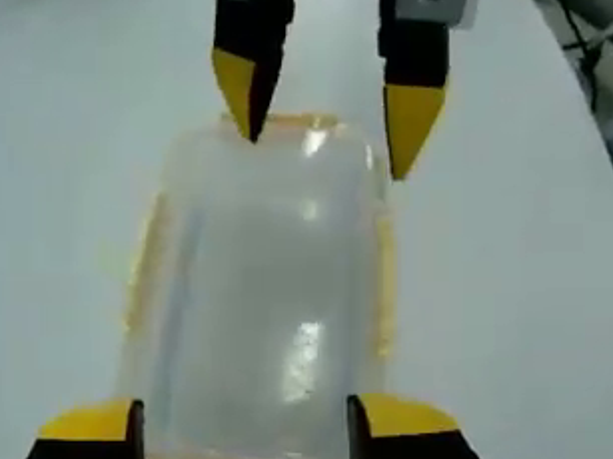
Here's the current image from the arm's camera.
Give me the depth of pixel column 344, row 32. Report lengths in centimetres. 35.4
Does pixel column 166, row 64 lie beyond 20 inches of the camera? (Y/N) N
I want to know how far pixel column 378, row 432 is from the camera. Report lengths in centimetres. 8.7
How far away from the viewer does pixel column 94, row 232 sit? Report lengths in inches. 10.3
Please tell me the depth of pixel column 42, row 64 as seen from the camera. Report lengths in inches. 13.2
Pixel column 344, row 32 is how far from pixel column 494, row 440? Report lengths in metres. 0.341
